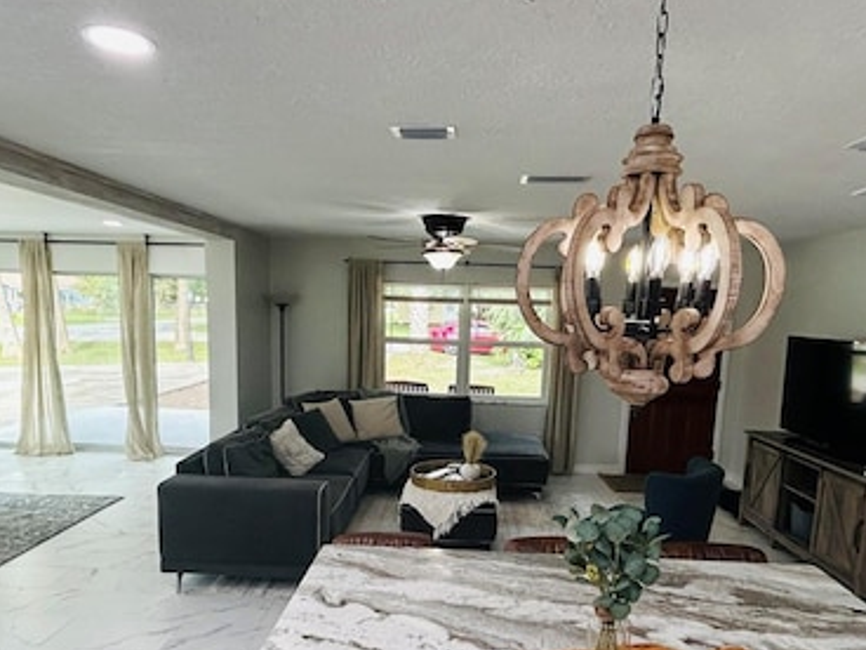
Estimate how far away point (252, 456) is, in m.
4.145
